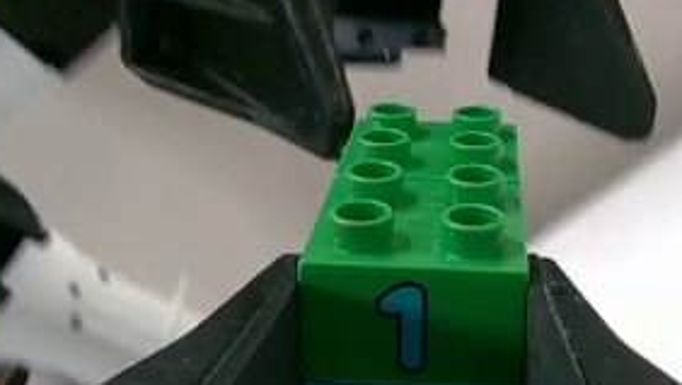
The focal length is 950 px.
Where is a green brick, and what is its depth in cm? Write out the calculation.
Location: (412, 272)
Edges: (308, 243), (526, 249)
Apparent size = √((526 − 308)² + (249 − 243)²) = 218 px
True size ≈ 3.1 cm
Distance from the camera = focal length × true size / apparent size = 950 × 3.1 / 218 = 13.5 cm
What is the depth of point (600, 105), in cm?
26.4
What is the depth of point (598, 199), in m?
0.832
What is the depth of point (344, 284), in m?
0.131
